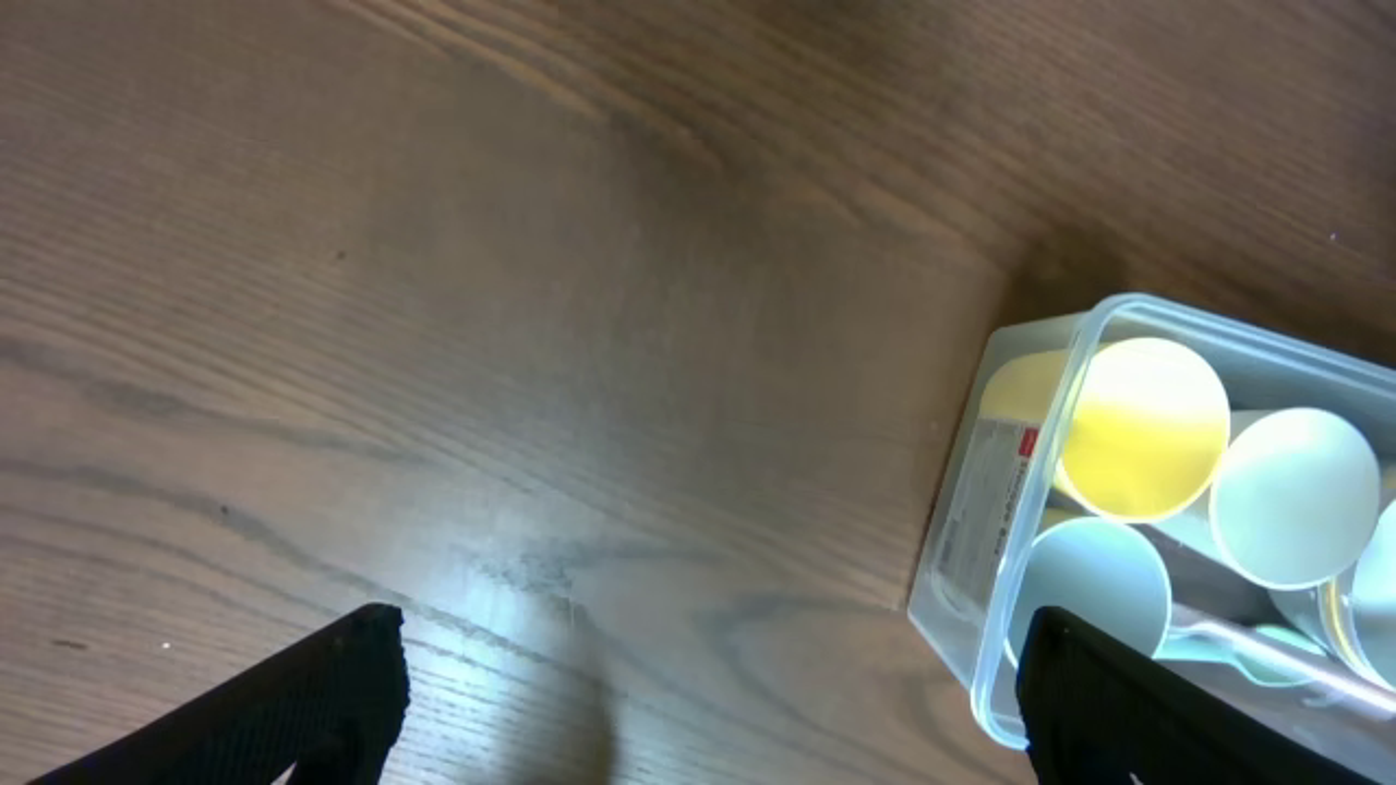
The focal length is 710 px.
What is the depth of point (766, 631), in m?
0.36
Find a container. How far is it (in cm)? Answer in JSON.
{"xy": [1331, 711], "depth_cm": 41.5}
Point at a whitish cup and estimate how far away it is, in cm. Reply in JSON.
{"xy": [1281, 522], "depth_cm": 29.7}
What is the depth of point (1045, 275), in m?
0.37
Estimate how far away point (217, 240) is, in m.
0.32
